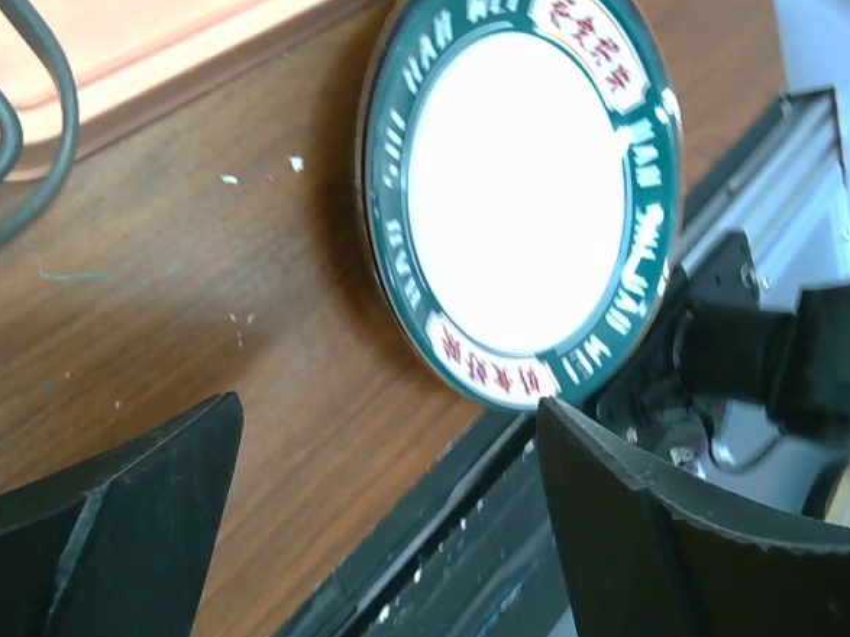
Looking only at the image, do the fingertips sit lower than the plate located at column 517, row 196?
yes

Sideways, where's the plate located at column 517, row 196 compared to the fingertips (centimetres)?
5.5 centimetres to the right

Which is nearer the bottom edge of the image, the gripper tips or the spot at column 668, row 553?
the spot at column 668, row 553

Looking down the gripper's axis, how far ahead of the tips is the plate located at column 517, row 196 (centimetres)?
13.3 centimetres

